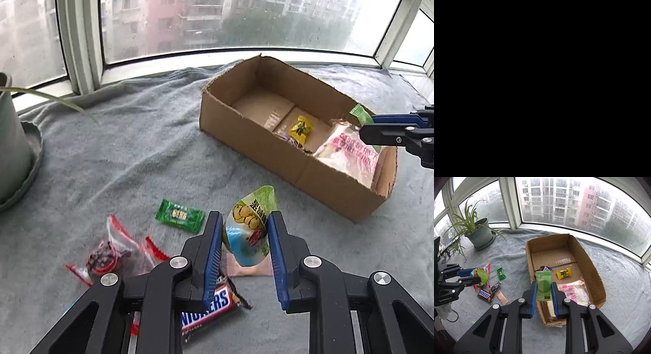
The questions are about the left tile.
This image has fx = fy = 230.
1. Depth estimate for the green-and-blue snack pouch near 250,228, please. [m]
0.108 meters or so.
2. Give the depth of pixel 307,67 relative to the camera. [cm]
About 47.2 centimeters from the camera.
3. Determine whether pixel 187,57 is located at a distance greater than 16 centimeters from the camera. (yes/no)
Yes.
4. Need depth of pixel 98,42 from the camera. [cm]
28.8 centimeters.
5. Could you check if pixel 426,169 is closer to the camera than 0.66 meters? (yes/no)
Yes.
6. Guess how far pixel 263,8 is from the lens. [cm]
Maybe 36.1 centimeters.
